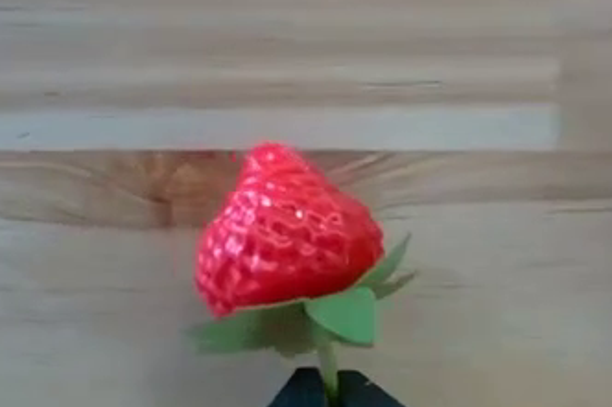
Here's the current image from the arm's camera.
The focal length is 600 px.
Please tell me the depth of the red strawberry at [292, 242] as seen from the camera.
roughly 9.5 cm
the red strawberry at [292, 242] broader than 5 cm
no
